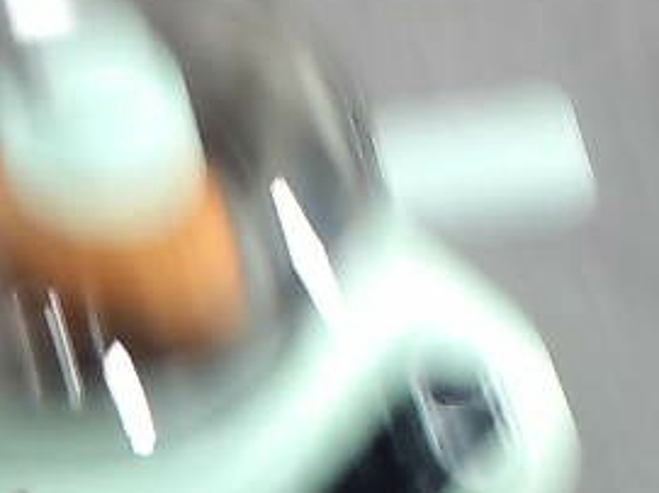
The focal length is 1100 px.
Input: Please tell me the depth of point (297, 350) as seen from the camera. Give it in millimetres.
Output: 377
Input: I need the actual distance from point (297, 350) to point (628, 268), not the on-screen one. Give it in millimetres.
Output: 183
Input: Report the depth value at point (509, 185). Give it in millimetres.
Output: 492
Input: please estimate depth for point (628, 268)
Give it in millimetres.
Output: 487
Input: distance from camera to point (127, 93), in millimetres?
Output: 275
